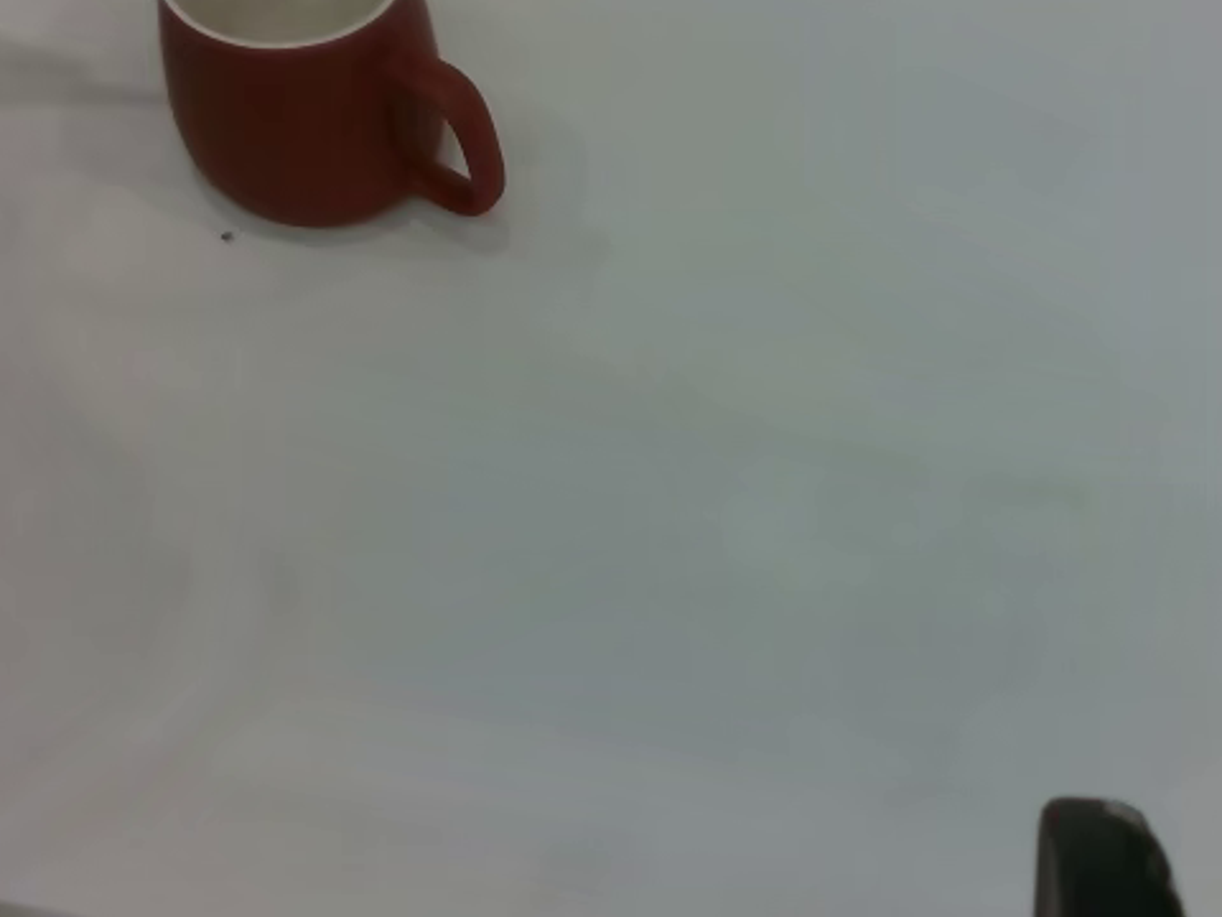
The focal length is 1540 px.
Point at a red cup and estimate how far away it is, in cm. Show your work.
Location: (311, 90)
Endpoints: (166, 73), (435, 53)
Size in pixels = √((435 - 166)² + (73 - 53)²) = 270 px
Actual size ≈ 9.1 cm
Depth = focal length · actual size / size in pixels = 1540 · 9.1 / 270 = 51.9 cm
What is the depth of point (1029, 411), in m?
0.570
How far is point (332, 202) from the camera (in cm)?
56.6
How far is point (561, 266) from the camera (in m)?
0.584
